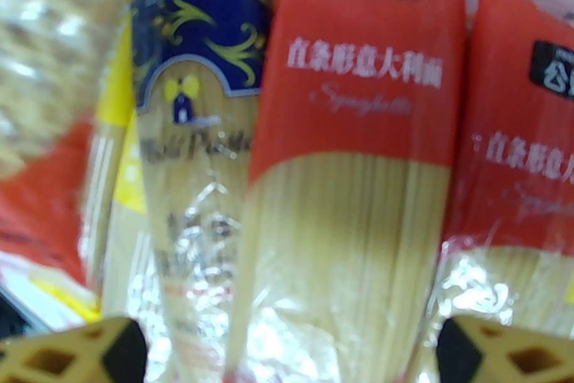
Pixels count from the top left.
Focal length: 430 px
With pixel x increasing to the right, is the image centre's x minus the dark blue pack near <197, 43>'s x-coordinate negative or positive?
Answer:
positive
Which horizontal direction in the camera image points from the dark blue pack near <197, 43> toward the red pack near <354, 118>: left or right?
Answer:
right
